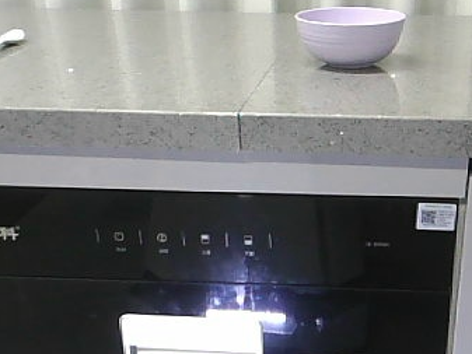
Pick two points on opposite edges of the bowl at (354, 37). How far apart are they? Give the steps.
Real size ≈ 11.6 cm
Edge pixels: (301, 37), (398, 37)
Size in the image = 398 - 301 = 97 px
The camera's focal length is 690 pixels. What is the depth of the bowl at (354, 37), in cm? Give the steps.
Depth = focal length × real size / size in the image = 690 × 11.6 / 97 = 82.5 cm
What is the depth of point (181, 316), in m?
0.81
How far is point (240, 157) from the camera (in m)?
0.71
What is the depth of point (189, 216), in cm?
75.1
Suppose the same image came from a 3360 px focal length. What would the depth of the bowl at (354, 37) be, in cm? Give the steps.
Depth = focal length × real size / size in the image = 3360 × 11.6 / 97 = 401.8 cm
